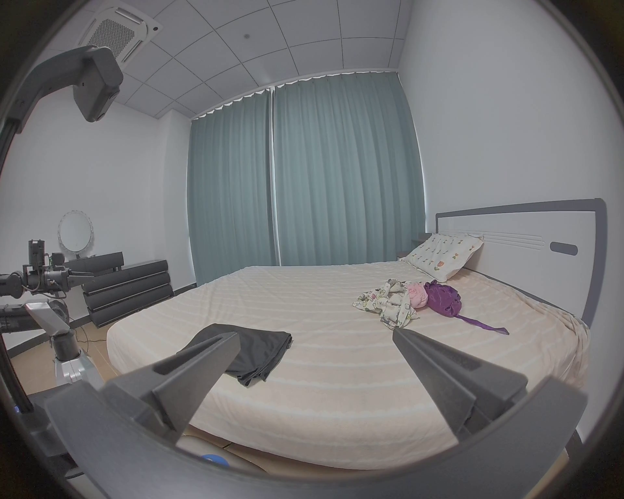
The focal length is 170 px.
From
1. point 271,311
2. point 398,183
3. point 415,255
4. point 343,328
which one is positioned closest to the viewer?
point 343,328

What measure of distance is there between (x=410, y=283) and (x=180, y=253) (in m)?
2.874

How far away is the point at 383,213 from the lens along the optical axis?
5.979 feet

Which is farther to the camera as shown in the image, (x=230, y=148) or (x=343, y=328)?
(x=230, y=148)

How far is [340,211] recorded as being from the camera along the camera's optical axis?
1904mm

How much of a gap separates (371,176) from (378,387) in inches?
76.71

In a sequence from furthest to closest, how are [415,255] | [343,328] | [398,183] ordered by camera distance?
[398,183]
[415,255]
[343,328]

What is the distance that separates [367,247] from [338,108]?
5.866ft

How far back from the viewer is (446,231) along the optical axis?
1.247 meters

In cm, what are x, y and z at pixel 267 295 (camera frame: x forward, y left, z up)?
(96.1, 25.9, -26.9)

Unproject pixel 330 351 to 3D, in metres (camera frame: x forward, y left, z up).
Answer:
(0.466, -0.056, -0.307)

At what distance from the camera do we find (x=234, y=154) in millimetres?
2048

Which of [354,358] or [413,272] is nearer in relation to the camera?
[354,358]

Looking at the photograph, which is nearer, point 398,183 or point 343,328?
point 343,328

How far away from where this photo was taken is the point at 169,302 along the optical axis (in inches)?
31.74

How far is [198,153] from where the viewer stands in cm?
215.0

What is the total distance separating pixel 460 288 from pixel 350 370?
2.625 ft

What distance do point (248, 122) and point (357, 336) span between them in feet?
8.960

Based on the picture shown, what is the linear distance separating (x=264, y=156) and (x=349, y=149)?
1081 millimetres

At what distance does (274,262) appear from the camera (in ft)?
7.002

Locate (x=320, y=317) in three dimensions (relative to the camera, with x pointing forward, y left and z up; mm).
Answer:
(679, -38, -282)

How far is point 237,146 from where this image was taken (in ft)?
6.638

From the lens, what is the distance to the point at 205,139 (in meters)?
2.102
